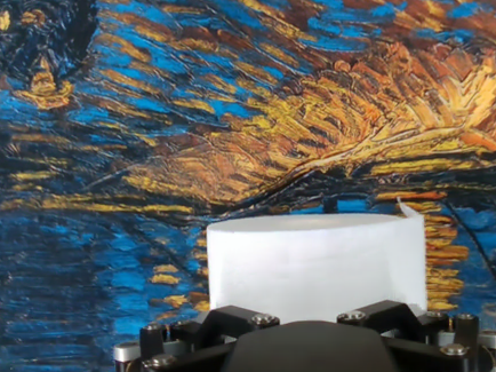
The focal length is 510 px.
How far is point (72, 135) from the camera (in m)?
0.350
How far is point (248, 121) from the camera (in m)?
0.340
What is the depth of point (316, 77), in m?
0.348
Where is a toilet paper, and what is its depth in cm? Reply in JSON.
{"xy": [303, 267], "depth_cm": 23.6}
